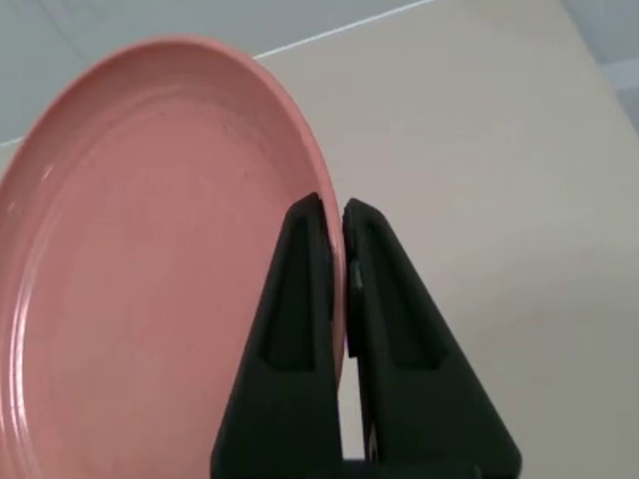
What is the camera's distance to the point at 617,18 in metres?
0.660

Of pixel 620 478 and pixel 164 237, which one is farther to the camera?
pixel 620 478

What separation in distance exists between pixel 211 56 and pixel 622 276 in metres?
0.298

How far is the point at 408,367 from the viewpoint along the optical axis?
8.0cm

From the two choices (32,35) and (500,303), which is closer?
(500,303)

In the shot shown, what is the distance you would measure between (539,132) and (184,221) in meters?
0.366

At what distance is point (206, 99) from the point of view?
15.0cm

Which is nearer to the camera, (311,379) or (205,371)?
(311,379)

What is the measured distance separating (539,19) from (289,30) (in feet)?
1.032

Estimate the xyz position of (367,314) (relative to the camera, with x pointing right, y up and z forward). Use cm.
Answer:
(0.8, -1.3, 8.8)

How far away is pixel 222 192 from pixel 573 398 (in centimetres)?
24.5

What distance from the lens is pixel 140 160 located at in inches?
6.49

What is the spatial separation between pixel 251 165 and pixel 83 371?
0.089 metres

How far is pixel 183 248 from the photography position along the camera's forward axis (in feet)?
0.506

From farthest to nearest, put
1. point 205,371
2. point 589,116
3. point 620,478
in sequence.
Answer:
point 589,116, point 620,478, point 205,371

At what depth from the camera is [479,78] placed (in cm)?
51.0

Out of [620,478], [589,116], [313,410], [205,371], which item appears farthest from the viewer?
[589,116]

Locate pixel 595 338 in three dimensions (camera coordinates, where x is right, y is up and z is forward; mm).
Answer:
(161, -58, 310)

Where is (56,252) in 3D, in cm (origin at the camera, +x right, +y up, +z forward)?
(-9.3, -0.5, 17.7)

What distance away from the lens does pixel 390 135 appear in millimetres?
501

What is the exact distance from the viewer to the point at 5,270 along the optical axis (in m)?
0.178

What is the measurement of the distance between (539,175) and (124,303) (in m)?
0.343

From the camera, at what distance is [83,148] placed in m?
0.173
